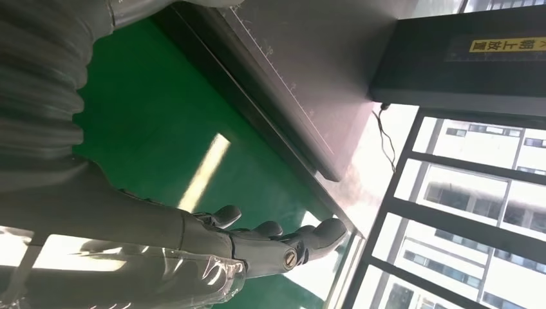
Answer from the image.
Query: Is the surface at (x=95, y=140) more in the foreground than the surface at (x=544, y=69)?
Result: yes
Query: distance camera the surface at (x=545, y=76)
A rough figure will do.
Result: roughly 234 mm
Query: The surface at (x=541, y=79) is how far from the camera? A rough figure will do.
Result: roughly 235 mm
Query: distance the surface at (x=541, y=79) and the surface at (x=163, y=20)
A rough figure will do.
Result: roughly 302 mm
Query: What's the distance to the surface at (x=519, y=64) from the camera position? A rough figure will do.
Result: roughly 247 mm
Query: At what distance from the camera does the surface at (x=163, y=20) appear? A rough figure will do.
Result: roughly 201 mm
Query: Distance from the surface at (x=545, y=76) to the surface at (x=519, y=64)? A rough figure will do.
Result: roughly 21 mm
